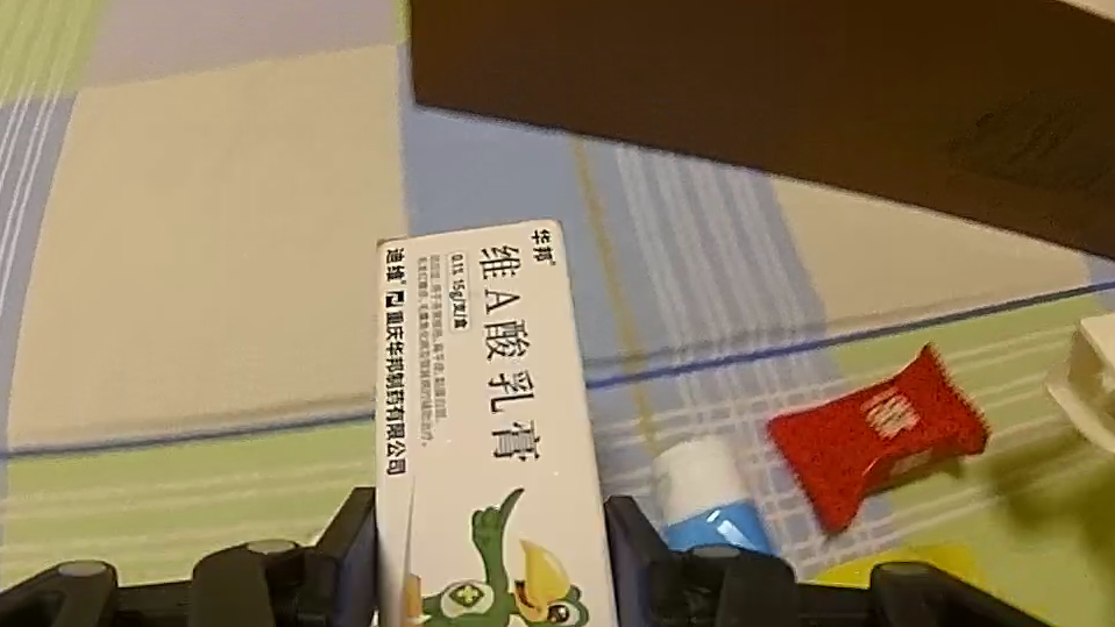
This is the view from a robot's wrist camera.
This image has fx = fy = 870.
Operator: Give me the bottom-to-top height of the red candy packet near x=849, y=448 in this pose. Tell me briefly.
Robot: As it sits, the red candy packet near x=849, y=448 is 2.8 centimetres tall.
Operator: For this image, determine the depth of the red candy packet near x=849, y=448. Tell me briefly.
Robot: The distance between the lens and the red candy packet near x=849, y=448 is 25.7 centimetres.
